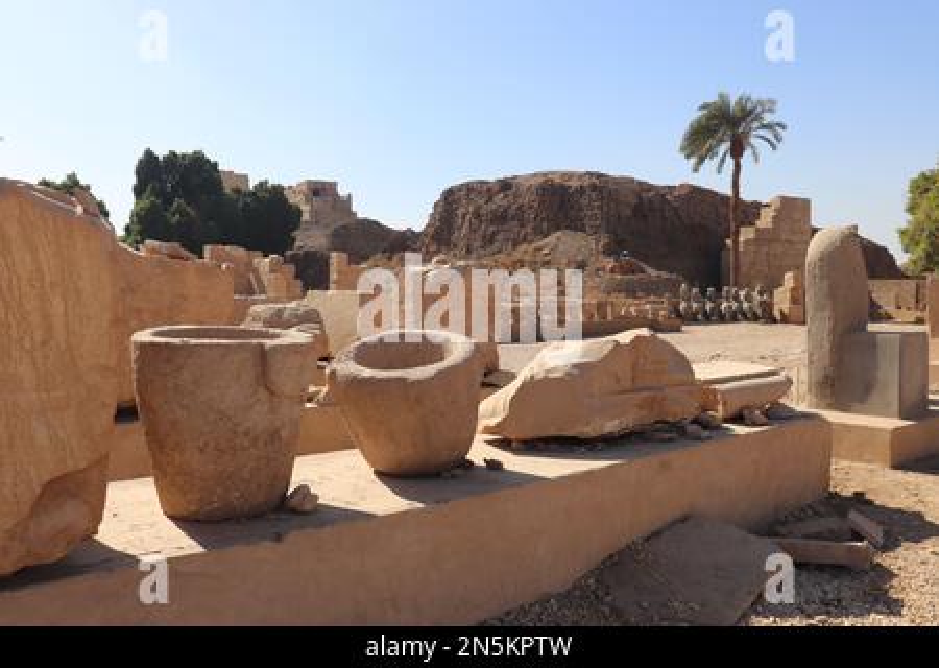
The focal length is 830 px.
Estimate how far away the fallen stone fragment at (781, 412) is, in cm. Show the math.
Edges: (764, 413), (797, 413)
Real size ≈ 22.9 cm
Size in the image = 797 - 764 = 33 px
Depth = focal length · real size / size in the image = 830 · 22.9 / 33 = 576.0 cm
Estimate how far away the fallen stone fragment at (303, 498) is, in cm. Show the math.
Edges: (284, 500), (319, 500)
Real size ≈ 12.8 cm
Size in the image = 319 - 284 = 35 px
Depth = focal length · real size / size in the image = 830 · 12.8 / 35 = 303.5 cm
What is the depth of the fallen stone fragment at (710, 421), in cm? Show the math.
Edges: (694, 421), (722, 421)
Real size ≈ 17.5 cm
Size in the image = 722 - 694 = 28 px
Depth = focal length · real size / size in the image = 830 · 17.5 / 28 = 518.8 cm
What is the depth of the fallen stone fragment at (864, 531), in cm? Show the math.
Edges: (847, 512), (884, 542)
Real size ≈ 27.7 cm
Size in the image = √((884 - 847)² + (542 - 512)²) = 48 px
Depth = focal length · real size / size in the image = 830 · 27.7 / 48 = 479.0 cm
